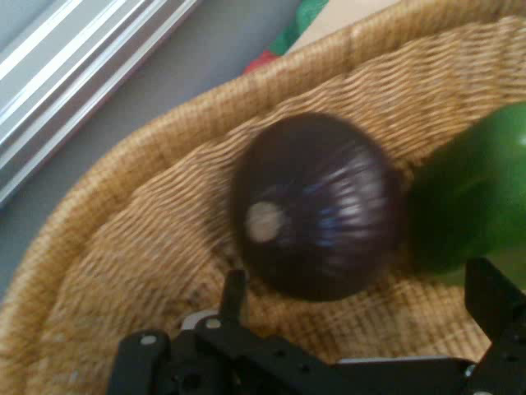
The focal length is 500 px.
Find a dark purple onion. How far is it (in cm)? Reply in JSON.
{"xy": [316, 202], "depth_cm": 18.2}
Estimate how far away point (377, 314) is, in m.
0.241
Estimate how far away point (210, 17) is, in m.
0.524
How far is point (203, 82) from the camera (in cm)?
58.7
